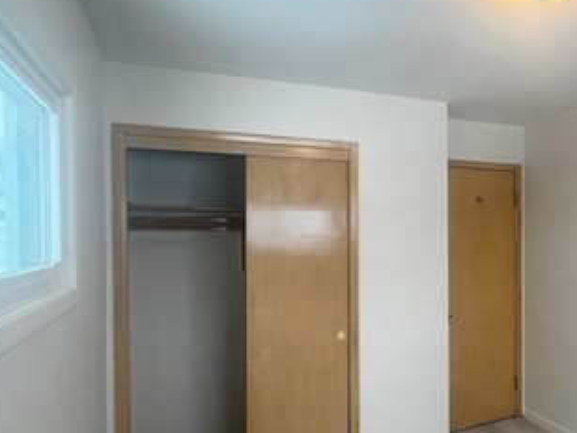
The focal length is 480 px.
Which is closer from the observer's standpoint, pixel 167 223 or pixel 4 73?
pixel 4 73

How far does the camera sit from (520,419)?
11.6 ft

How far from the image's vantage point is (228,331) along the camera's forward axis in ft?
11.8

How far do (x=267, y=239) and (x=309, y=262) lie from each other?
28 centimetres

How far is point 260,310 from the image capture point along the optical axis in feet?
9.47

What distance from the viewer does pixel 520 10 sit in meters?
1.81

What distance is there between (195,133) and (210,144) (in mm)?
93

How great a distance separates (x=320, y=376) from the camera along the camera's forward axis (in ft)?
9.58

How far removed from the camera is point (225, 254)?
3.60 metres

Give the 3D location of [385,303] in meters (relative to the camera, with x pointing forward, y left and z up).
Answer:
(3.00, -0.65, -0.57)

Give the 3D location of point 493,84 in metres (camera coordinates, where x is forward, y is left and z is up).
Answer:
(2.74, -1.26, 0.80)

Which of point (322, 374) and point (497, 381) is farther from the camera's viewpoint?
point (497, 381)

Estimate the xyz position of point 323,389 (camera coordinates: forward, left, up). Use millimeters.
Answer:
(2918, -243, -1067)

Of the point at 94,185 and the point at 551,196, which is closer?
the point at 94,185

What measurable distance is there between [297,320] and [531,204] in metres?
2.14

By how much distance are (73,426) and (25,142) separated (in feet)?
3.20

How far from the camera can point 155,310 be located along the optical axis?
351 centimetres

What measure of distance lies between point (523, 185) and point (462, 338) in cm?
137

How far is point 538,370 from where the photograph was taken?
3.42 metres

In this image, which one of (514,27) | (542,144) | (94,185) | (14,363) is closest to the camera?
(14,363)

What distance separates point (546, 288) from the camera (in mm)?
3360

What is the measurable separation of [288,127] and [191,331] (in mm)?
1600

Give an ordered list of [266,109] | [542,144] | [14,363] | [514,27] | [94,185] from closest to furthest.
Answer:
[14,363]
[514,27]
[94,185]
[266,109]
[542,144]
